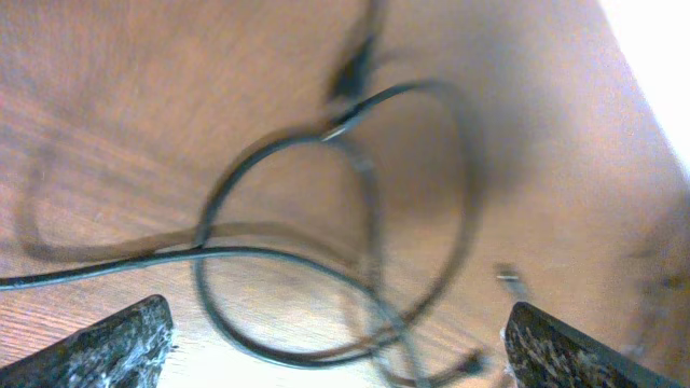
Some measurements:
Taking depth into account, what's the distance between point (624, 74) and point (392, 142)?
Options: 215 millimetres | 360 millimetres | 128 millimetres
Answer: 360 millimetres
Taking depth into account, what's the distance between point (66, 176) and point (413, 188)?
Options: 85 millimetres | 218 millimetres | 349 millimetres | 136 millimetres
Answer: 218 millimetres
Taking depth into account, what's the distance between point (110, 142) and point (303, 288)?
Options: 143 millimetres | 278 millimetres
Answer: 143 millimetres
